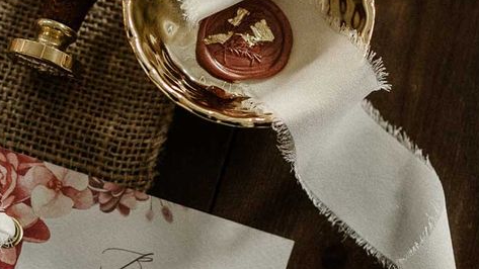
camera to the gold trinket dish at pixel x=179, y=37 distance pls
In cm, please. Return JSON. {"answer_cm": 37.1}
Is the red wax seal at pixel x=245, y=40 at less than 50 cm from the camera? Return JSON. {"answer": true}
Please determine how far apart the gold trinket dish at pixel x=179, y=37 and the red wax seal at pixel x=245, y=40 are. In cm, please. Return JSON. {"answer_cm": 1.9}
